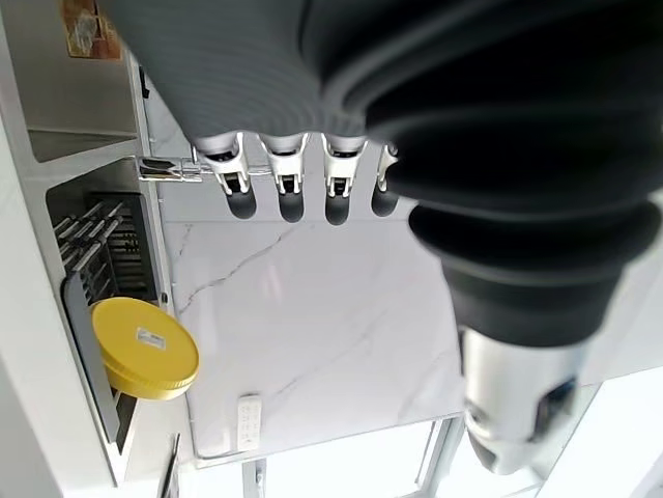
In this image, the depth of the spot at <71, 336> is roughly 10.7 in.
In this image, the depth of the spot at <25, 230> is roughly 8.4 in.
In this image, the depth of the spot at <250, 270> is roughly 33.9 in.
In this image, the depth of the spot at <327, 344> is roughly 41.5 in.
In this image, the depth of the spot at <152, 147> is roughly 26.2 in.
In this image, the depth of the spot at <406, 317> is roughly 43.0 in.
